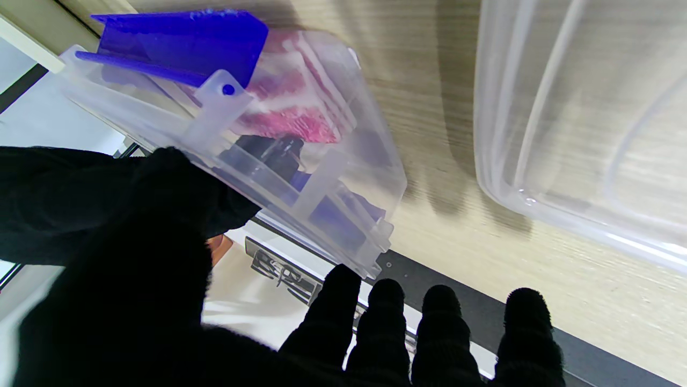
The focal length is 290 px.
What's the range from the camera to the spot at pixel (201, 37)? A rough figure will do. approx. 10 cm
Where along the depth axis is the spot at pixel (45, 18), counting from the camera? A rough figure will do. approx. 28 cm
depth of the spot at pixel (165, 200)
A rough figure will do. approx. 7 cm
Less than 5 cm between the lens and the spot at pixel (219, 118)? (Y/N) N
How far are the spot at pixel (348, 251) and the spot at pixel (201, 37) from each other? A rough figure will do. approx. 9 cm
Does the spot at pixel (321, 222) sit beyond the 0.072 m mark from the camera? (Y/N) Y
